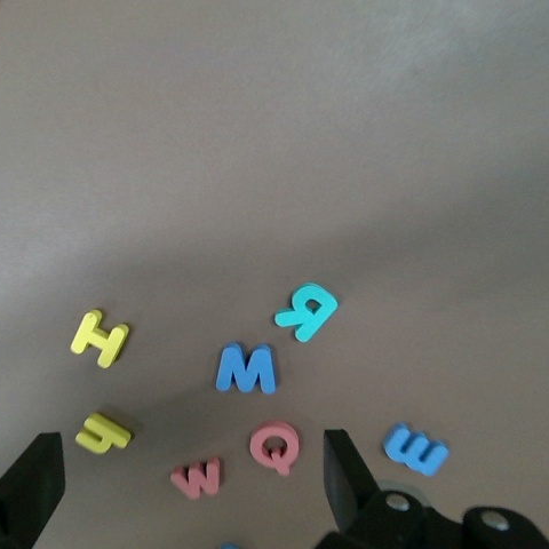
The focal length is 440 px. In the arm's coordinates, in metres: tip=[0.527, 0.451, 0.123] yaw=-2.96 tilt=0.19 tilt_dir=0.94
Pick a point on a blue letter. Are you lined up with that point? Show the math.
Blue letter: pixel (232, 368)
Going straight down, the gripper lands at: (231, 320)
Error right in the picture ≈ 0.002 m
Error up in the picture ≈ -0.030 m
Picture right, in the arm's axes = (cos(yaw), sin(yaw)) = (cos(-2.96), sin(-2.96)) = (-0.984, -0.181)
Picture up, in the arm's axes = (-sin(yaw), cos(yaw)) = (0.181, -0.984)
Move = error right × picture right + error up × picture up = 0.002 × (-0.984, -0.181) + (-0.030) × (0.181, -0.984) = (-0.007, 0.029) m
New position = tip + move = (0.527, 0.451) + (-0.007, 0.029) = (0.520, 0.480) m
Length of the move = √((-0.007)² + 0.029²) = 0.030 m
Lined up (within 0.02 m)? 0.030 ≥ 0.02, so no
